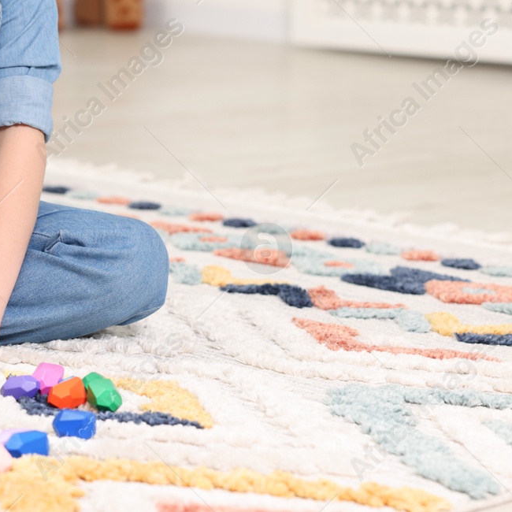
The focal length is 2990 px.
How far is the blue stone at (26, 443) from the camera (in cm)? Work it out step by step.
Edge pixels: (4, 445), (48, 442)
True span ≈ 3.5 cm
Span in the image = √((48 - 4)² + (445 - 442)²) = 44 px
Depth = focal length × true span / span in the image = 2990 × 3.5 / 44 = 237.8 cm
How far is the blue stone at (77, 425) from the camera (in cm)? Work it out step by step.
Edge pixels: (52, 421), (96, 426)
True span ≈ 3.5 cm
Span in the image = √((96 - 52)² + (426 - 421)²) = 44 px
Depth = focal length × true span / span in the image = 2990 × 3.5 / 44 = 237.8 cm
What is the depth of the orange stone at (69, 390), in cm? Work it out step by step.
Edge pixels: (47, 395), (86, 395)
True span ≈ 3.3 cm
Span in the image = 86 - 47 = 39 px
Depth = focal length × true span / span in the image = 2990 × 3.3 / 39 = 253.0 cm
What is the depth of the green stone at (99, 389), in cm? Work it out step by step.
Edge pixels: (86, 395), (120, 395)
True span ≈ 2.8 cm
Span in the image = 120 - 86 = 34 px
Depth = focal length × true span / span in the image = 2990 × 2.8 / 34 = 246.2 cm
